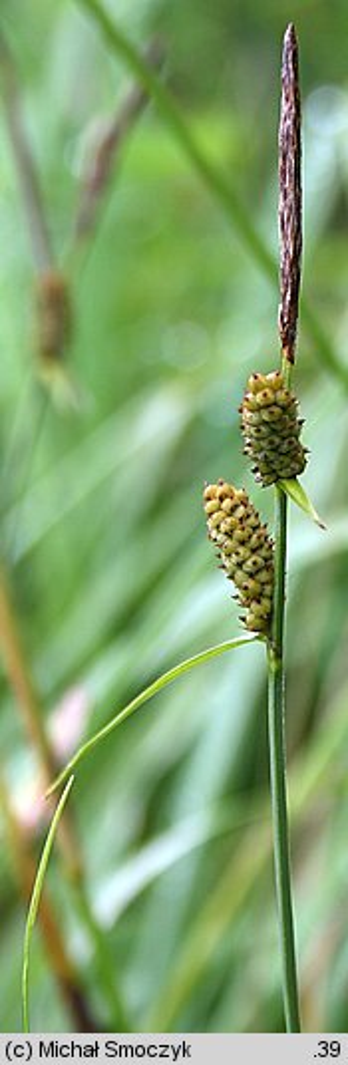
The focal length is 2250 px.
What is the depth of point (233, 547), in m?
0.19
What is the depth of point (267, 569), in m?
0.19
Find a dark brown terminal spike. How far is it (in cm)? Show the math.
Pixel: (291, 191)
Edge pixels: (291, 24), (291, 362)
Size in pixels = 362 - 24 = 338 px
Real size ≈ 2.7 cm
Distance = focal length · real size / size in pixels = 2250 · 2.7 / 338 = 18.0 cm
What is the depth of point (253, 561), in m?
0.19
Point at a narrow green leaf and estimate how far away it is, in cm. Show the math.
Pixel: (36, 901)
Edge pixels: (24, 1032), (70, 777)
Size in pixels = √((70 - 24)² + (1032 - 777)²) = 259 px
Real size ≈ 2.2 cm
Distance = focal length · real size / size in pixels = 2250 · 2.2 / 259 = 19.1 cm
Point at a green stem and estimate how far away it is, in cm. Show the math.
Pixel: (281, 769)
Edge pixels: (277, 487), (289, 1028)
Size in pixels = √((289 - 277)² + (1028 - 487)²) = 541 px
Real size ≈ 4.6 cm
Distance = focal length · real size / size in pixels = 2250 · 4.6 / 541 = 19.1 cm
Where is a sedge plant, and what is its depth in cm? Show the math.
Pixel: (255, 541)
Edge pixels: (287, 1026), (295, 40)
Size in pixels = √((295 - 287)² + (1026 - 40)²) = 986 px
Real size ≈ 8.2 cm
Distance = focal length · real size / size in pixels = 2250 · 8.2 / 986 = 18.7 cm
